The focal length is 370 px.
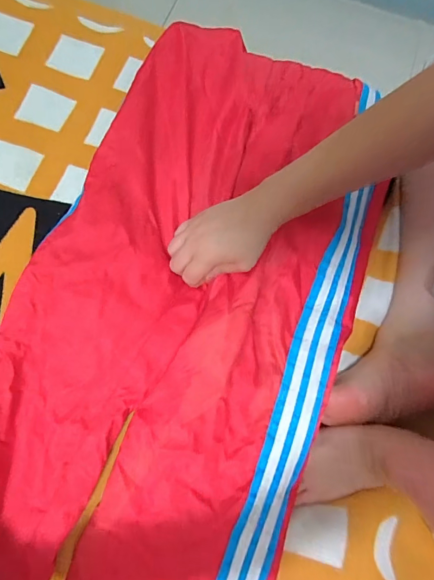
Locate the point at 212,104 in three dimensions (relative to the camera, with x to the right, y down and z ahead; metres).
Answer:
(-0.011, -0.247, 0.488)

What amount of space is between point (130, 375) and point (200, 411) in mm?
86

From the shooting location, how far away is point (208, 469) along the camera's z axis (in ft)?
1.266

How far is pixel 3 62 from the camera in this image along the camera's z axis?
46.3 cm

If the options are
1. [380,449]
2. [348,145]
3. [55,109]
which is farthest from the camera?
[55,109]

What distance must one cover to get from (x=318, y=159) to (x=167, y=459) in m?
0.332

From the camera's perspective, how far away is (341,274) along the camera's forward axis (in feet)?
1.565

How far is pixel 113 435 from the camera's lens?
1.188 feet

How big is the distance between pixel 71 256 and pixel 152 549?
305 mm

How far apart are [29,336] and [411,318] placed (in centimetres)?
44.9

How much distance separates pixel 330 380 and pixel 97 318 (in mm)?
265

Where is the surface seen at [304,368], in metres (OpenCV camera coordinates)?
(0.092, 0.088, 0.437)

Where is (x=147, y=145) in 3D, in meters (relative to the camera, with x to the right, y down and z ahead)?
(-0.093, -0.183, 0.452)

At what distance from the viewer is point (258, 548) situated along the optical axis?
0.377 metres

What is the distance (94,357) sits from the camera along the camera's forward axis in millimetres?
369

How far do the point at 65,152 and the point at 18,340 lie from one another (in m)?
0.255

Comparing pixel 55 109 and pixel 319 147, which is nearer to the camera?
pixel 319 147

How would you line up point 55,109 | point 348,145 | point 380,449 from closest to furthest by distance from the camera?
point 348,145 < point 380,449 < point 55,109

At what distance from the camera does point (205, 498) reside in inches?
14.90

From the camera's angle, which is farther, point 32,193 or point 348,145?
point 32,193

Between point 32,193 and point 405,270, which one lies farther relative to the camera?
point 405,270

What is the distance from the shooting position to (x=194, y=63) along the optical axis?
503mm

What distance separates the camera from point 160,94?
0.473 m
